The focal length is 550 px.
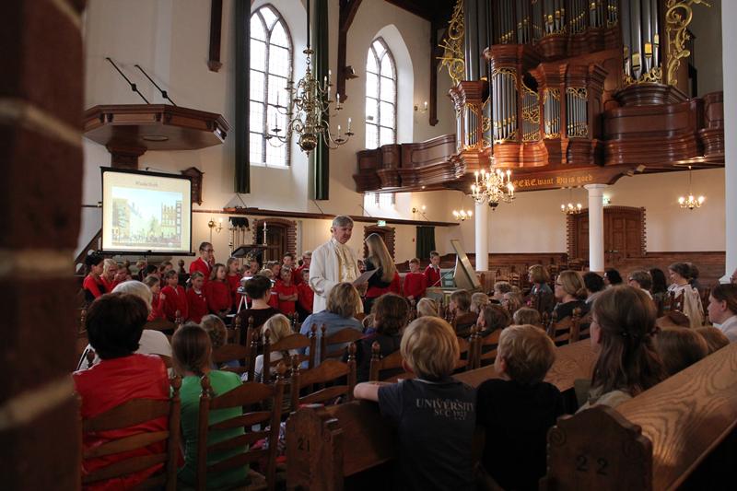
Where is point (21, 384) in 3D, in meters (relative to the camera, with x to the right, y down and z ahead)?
(-0.22, 0.09, 0.35)

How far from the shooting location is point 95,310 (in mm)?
2205

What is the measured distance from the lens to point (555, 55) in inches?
571

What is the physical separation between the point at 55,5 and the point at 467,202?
2095cm

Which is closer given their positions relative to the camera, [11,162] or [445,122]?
[11,162]

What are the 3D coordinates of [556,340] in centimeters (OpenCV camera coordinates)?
(152, 77, 448)

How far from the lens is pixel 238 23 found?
1398 centimetres

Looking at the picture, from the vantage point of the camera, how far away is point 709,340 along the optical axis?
119 inches

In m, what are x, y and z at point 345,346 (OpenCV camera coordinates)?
(-0.16, 0.70, 3.81)

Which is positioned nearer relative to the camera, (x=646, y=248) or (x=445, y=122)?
(x=646, y=248)

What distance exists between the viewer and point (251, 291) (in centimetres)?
507

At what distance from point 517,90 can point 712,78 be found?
788cm

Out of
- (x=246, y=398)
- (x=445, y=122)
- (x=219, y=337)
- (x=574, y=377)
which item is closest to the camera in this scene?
(x=246, y=398)

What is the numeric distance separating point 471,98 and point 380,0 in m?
6.73

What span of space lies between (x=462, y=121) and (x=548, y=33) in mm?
3704

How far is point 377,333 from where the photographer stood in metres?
3.55

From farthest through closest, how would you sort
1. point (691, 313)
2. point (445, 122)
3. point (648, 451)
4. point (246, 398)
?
point (445, 122) > point (691, 313) > point (246, 398) > point (648, 451)

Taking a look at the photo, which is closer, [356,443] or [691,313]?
[356,443]

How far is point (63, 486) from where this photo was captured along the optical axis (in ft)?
1.28

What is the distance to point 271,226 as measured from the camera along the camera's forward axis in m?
15.0

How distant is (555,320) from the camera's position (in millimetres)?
4688

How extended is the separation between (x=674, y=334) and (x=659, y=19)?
43.3 feet

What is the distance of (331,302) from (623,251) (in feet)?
50.3
